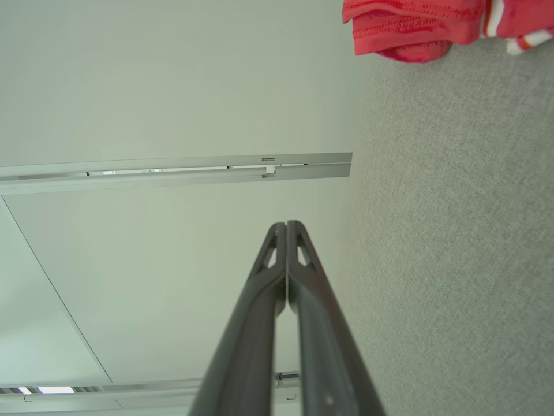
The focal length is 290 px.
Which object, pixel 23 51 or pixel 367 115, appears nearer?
pixel 367 115

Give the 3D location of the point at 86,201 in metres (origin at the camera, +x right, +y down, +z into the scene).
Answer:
(-0.552, -0.019, 0.819)

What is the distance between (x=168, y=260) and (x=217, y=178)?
1.189 feet

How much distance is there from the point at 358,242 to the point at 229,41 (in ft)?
1.735

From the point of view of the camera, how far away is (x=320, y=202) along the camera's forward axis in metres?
0.868

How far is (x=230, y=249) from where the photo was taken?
0.947 m

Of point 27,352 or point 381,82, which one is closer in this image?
point 381,82

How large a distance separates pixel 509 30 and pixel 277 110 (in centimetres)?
62.2

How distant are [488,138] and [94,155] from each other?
0.859 m

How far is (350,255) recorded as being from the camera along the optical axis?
437mm

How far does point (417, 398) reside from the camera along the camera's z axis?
245mm

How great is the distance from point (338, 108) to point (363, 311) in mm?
519

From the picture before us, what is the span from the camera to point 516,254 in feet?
0.470

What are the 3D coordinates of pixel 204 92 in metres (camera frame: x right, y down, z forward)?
(-0.175, -0.279, 0.687)

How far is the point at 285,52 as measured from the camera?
648mm

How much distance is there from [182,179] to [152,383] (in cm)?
114.2

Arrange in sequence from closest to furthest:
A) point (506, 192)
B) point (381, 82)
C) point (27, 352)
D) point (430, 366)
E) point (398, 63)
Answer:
point (506, 192), point (430, 366), point (398, 63), point (381, 82), point (27, 352)

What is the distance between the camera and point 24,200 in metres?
0.805

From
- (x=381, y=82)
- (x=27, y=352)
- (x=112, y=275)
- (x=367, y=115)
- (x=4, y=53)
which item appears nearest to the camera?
(x=381, y=82)

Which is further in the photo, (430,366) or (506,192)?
(430,366)

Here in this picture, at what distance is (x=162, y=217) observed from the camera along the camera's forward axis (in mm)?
866

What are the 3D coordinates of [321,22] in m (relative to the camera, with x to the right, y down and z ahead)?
(0.097, -0.405, 0.618)

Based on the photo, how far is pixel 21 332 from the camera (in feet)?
3.425
